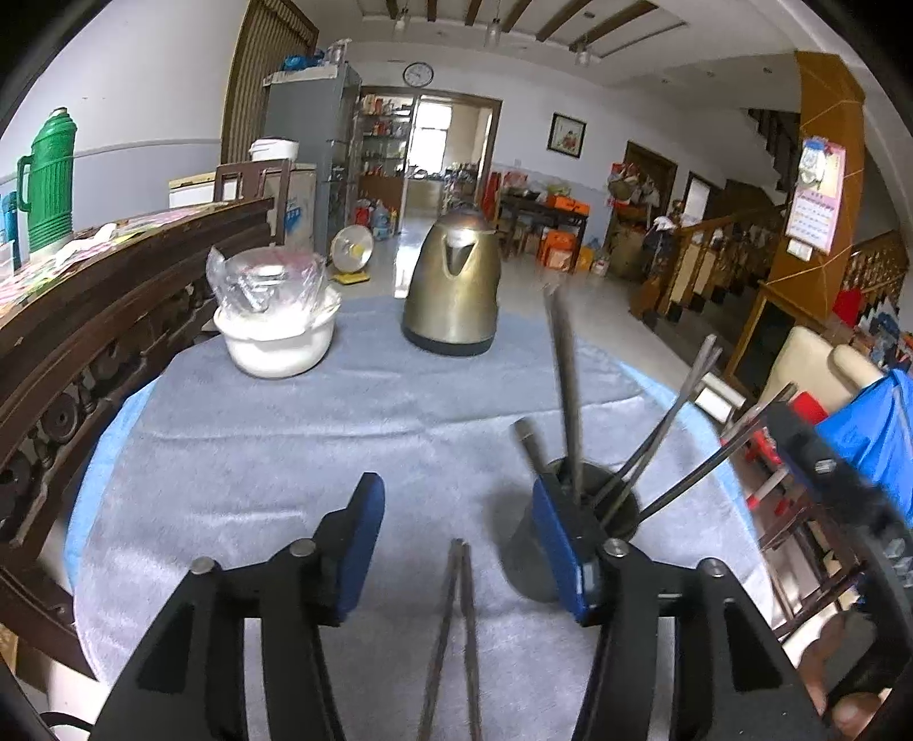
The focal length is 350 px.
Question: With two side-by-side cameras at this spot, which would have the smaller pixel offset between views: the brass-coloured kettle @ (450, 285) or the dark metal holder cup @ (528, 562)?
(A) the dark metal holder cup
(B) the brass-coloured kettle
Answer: B

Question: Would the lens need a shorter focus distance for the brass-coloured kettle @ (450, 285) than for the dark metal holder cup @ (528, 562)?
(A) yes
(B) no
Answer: B

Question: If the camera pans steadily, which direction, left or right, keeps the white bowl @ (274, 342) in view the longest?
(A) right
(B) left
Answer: B

